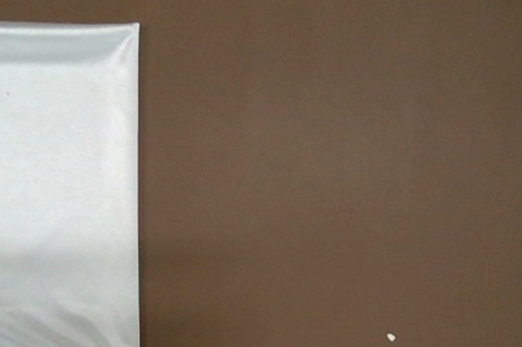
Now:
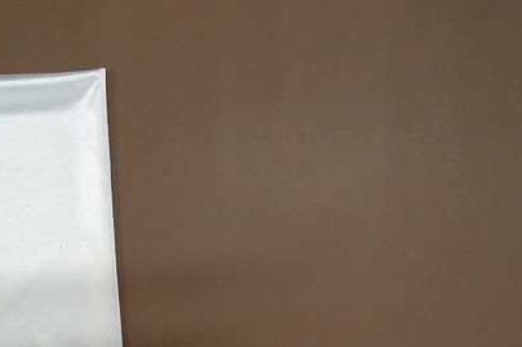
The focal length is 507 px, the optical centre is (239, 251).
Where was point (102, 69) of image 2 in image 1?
[136, 24]
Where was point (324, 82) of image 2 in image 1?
[360, 54]
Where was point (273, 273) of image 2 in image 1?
[294, 243]
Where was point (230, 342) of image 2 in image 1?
[246, 309]
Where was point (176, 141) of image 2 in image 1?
[206, 103]
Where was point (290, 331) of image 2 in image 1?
[306, 302]
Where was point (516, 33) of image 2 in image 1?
out of view
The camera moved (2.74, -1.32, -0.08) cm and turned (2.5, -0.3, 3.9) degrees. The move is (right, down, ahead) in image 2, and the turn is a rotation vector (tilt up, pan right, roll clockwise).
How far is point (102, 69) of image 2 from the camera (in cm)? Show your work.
In image 1: (136, 24)
Lens distortion: small
With the camera's turn undone = (136, 24) rotated by (-2.5, 0.3, -3.9) degrees = (126, 58)
Shift in x = 126 - 102 = 24 px
Pixels from centre = 126 - 239 = -113 px
Depth = (focal length * move right - pixels from centre * move ahead) / shift = (507 * 2.74 - (-113) * (-0.08)) / 24 = (1389.18 - 9.04) / 24 = 1380.14 / 24 = 57.5 cm
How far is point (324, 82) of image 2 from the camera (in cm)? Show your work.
In image 1: (360, 54)
Lens distortion: small
With the camera's turn undone = (360, 54) rotated by (-2.5, 0.3, -3.9) degrees = (348, 71)
Shift in x = 348 - 324 = 24 px
Pixels from centre = 348 - 239 = 109 px
Depth = (focal length * move right - pixels from centre * move ahead) / shift = (507 * 2.74 - 109 * (-0.08)) / 24 = (1389.18 - (-8.72)) / 24 = 1397.9 / 24 = 58.2 cm
